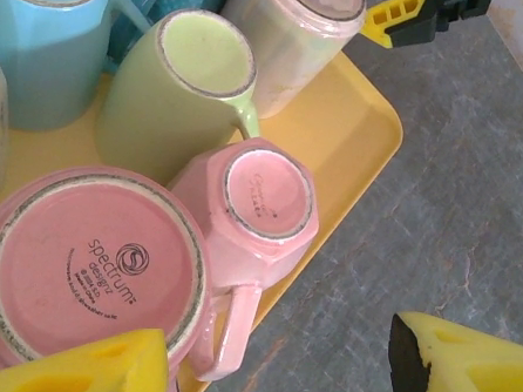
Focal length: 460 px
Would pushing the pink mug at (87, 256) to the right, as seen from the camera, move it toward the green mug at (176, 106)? yes
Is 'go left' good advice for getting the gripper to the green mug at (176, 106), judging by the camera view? yes
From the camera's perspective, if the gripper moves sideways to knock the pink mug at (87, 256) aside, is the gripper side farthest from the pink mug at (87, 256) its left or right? right
